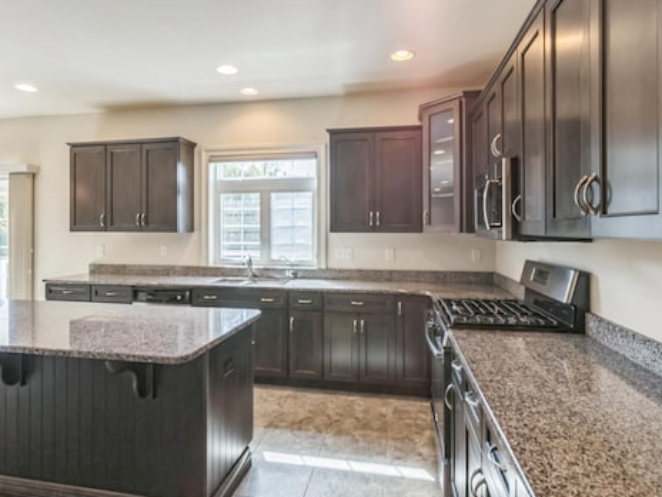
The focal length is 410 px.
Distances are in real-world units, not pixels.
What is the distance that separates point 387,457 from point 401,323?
111 cm

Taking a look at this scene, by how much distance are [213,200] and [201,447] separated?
2891 millimetres

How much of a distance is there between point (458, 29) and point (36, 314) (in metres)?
3.20

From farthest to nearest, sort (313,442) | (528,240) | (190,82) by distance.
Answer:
(190,82) > (313,442) > (528,240)

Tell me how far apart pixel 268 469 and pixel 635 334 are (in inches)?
78.1

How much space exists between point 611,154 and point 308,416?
2.68 m

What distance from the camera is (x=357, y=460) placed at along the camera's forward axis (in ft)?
8.35

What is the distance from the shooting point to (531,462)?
3.01 ft

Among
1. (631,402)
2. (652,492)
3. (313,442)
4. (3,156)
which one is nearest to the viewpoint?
(652,492)

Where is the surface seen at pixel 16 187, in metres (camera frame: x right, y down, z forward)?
(-3.61, -0.70, 4.53)

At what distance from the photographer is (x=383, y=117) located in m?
3.92

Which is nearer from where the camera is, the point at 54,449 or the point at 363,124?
the point at 54,449

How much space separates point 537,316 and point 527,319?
14 centimetres

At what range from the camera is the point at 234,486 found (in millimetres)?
2231

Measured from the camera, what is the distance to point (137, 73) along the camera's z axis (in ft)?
11.0

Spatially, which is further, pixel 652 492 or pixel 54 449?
pixel 54 449

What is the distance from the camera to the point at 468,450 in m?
1.62

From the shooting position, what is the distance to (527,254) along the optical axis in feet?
9.80

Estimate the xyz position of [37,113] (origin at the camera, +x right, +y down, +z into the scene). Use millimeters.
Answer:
(-3354, -1546, 4479)

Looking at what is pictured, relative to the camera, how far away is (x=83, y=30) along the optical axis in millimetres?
2598

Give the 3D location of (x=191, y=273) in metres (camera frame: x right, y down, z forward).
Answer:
(-1.49, 0.26, 4.33)

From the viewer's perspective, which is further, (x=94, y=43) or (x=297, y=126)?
(x=297, y=126)

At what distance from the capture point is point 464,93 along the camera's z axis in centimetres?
303
